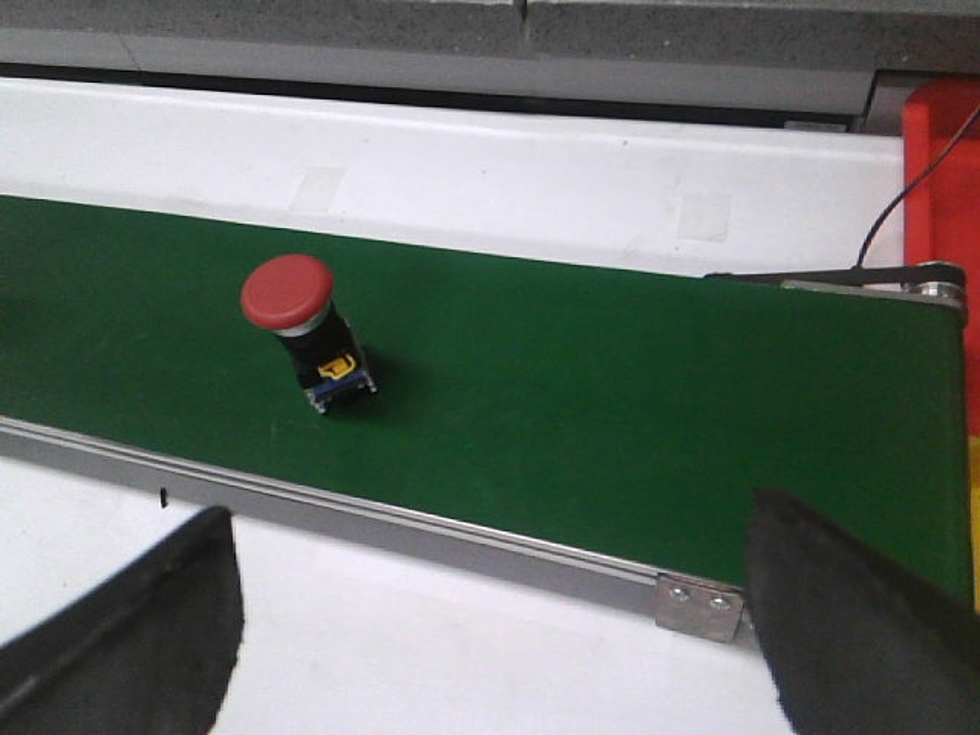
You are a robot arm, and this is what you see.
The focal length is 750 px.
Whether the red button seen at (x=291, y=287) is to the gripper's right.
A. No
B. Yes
A.
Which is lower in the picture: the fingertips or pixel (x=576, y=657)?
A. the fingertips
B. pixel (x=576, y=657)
B.
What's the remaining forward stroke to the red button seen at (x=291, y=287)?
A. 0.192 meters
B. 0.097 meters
A.
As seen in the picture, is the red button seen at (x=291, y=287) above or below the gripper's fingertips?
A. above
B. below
A.
